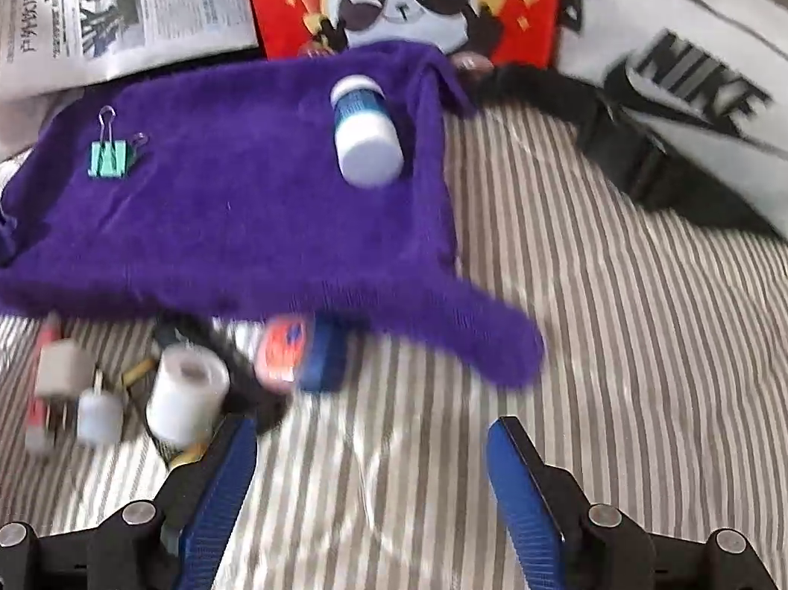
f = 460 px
Is the bottle @ (365, 135) more than 0.85 inches in width?
A. No B. Yes
=> B
Any idea how far the bottle @ (365, 135) is from the clip @ (110, 160)?
A. 26.6 inches B. 14.6 inches C. 8.0 inches D. 48.4 inches
=> C
How far from the camera would you say the clip @ (110, 160) is?
A. 11.6 inches B. 38.6 inches C. 21.2 inches
=> A
Give the depth of the bottle @ (365, 135) relative to the camera.
A. 5.0 inches B. 9.3 inches C. 2.7 inches
=> B
